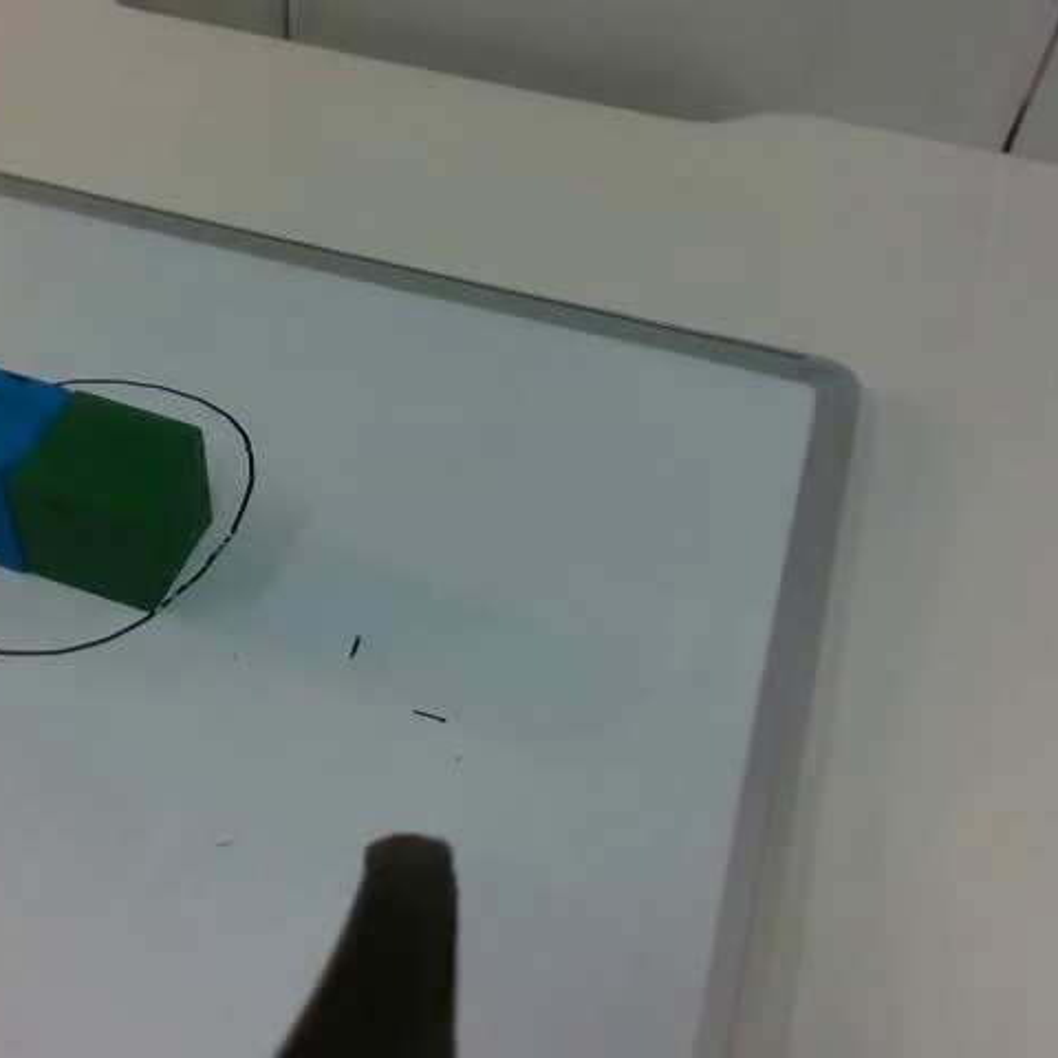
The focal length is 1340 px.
(1) Seen through the front of a slide of this image, which side holds the green cube at pixel <109, 494>, right or left?
A: right
B: left
Solution: B
(2) Cutting the print down the middle and keeping only the left piece, would you still have most of the green cube at pixel <109, 494>?
A: yes
B: no
Solution: A
